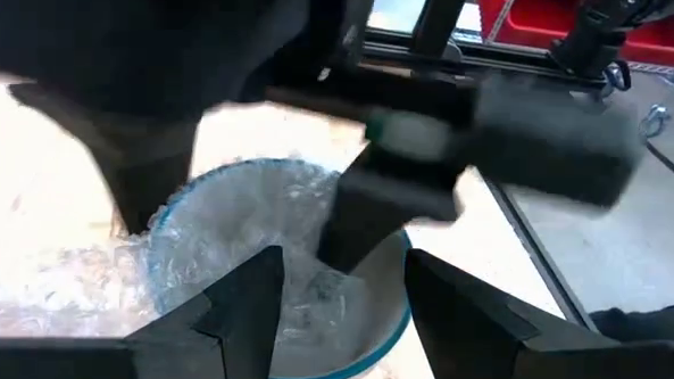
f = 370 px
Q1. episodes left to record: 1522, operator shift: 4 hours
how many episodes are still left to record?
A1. there are 1522 episodes left to record.

Q2. Left or right: which way must the jaws travel to line up with the spot at (300,266)?
A2. left

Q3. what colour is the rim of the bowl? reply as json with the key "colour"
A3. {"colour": "blue"}

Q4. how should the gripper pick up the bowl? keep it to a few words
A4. pinch the rim gently, keep it level

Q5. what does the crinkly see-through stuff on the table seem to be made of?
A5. clear thin plastic

